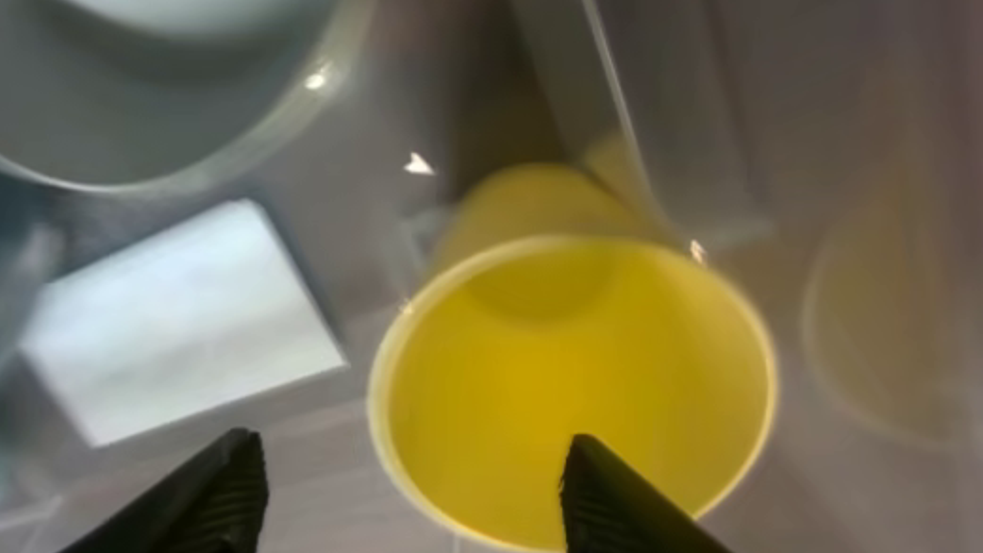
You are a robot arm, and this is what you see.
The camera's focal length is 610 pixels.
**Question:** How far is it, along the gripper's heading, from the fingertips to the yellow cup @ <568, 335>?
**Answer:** 9.4cm ahead.

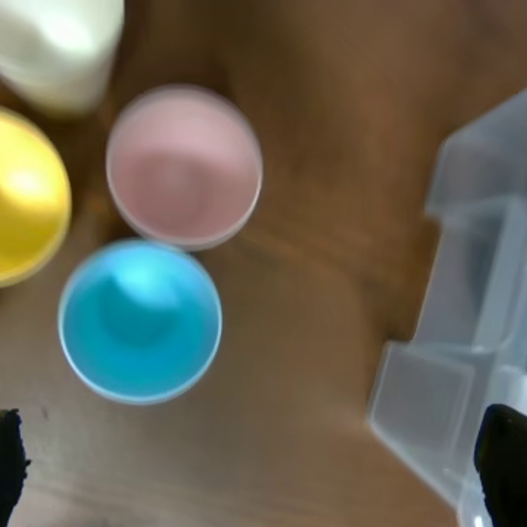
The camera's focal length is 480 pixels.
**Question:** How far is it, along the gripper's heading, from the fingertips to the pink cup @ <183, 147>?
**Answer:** 22.4cm ahead.

